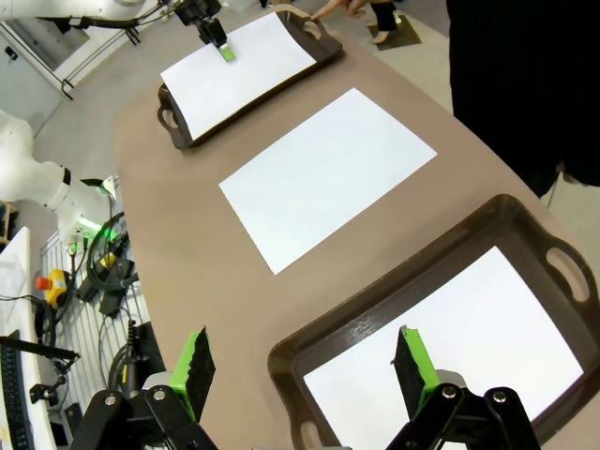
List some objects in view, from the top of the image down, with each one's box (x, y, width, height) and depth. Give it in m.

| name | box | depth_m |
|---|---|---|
| brown plastic tray | [158, 11, 185, 139] | 0.671 |
| white paper sheet | [161, 13, 155, 126] | 0.708 |
| white paper sheet | [220, 89, 216, 185] | 0.520 |
| brown plastic tray | [268, 195, 332, 255] | 0.397 |
| white paper sheet | [304, 248, 278, 202] | 0.357 |
| red emergency stop button | [35, 276, 17, 15] | 0.728 |

